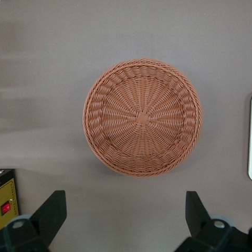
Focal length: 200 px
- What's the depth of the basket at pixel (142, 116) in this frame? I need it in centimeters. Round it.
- Maybe 54 cm.
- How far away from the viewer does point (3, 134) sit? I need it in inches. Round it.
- Roughly 23 in from the viewpoint.
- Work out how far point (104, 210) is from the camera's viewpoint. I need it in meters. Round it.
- It's about 0.60 m away.
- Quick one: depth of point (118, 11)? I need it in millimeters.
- Somewhere near 515 mm.
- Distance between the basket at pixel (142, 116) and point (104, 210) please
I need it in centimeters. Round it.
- approx 30 cm
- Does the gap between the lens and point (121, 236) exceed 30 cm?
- Yes
